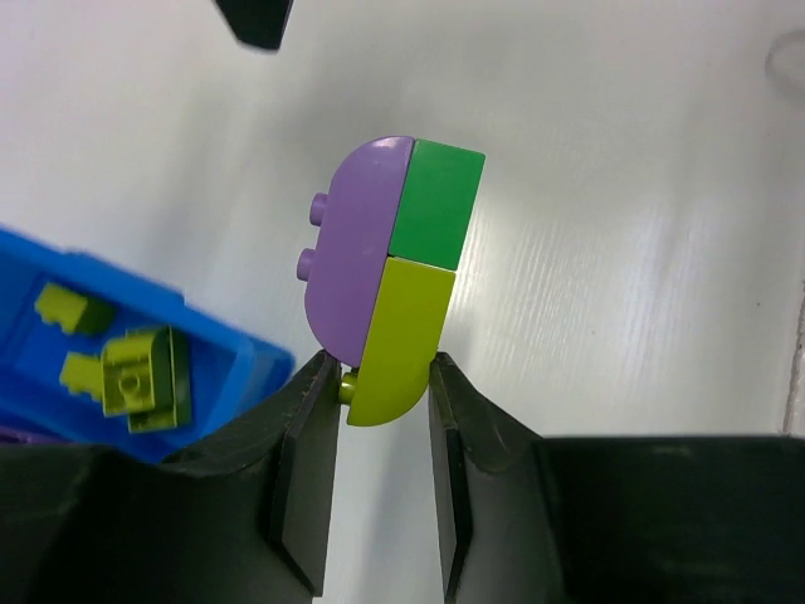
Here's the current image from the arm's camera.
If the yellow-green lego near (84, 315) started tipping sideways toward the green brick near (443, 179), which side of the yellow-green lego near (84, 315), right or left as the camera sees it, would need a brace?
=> right
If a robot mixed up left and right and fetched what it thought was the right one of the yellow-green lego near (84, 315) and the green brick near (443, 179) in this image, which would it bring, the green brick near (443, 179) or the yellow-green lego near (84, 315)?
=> the yellow-green lego
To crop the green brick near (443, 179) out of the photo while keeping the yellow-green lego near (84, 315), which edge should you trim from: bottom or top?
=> top
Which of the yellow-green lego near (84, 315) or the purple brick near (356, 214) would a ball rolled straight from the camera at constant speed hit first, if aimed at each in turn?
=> the purple brick
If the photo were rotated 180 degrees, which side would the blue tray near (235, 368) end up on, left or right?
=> right
